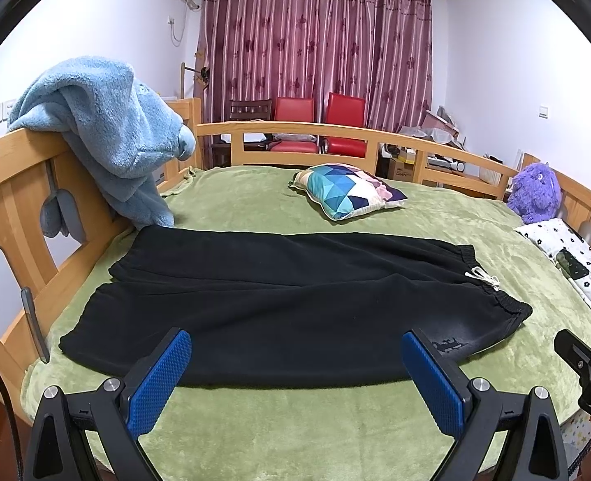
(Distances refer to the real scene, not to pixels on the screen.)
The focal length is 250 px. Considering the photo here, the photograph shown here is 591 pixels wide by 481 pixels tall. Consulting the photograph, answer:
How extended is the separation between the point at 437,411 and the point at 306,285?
441mm

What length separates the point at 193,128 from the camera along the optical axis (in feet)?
3.52

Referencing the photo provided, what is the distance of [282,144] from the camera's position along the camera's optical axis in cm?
189.4

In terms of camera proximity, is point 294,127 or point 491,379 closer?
point 491,379

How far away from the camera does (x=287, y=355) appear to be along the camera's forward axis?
0.35m

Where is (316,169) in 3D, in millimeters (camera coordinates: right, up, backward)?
(78, 270, -931)

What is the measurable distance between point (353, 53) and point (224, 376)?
8.742 ft

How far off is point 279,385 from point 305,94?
2439mm

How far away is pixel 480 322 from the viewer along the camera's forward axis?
15.73 inches

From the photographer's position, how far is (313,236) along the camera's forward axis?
65.0cm

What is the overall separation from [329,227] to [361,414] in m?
0.54

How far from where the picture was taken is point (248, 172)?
3.699ft

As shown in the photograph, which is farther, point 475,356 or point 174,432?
point 475,356

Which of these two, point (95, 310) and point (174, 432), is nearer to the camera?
point (174, 432)

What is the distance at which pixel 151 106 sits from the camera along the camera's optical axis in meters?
0.49

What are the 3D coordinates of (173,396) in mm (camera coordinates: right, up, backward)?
(-169, -211, -270)

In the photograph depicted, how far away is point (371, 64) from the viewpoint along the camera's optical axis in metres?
1.98

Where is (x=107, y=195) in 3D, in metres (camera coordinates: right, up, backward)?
(-0.500, 0.130, -0.532)

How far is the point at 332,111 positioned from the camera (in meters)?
2.08

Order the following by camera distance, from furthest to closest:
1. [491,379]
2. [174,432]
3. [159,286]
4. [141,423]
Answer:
[159,286] → [491,379] → [174,432] → [141,423]

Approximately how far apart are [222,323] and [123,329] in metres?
0.18

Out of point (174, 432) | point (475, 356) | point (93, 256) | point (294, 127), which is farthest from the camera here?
point (294, 127)

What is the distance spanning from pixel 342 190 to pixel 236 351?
1.987 feet
